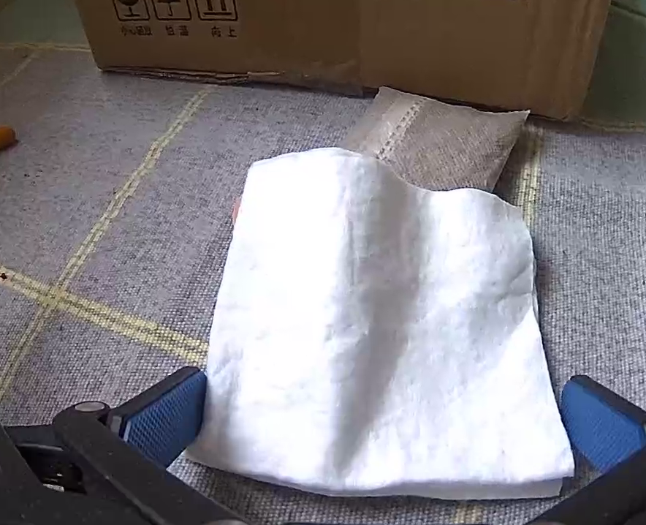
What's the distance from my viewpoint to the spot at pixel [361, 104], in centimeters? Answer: 23.3 centimeters
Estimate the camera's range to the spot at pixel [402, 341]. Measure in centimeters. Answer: 13.5 centimeters
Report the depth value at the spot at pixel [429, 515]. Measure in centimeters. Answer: 12.0 centimeters
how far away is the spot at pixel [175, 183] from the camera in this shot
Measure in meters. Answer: 0.212 meters
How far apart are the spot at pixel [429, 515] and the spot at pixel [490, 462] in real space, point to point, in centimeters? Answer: 2.0 centimeters
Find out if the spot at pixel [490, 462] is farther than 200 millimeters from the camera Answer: Nope
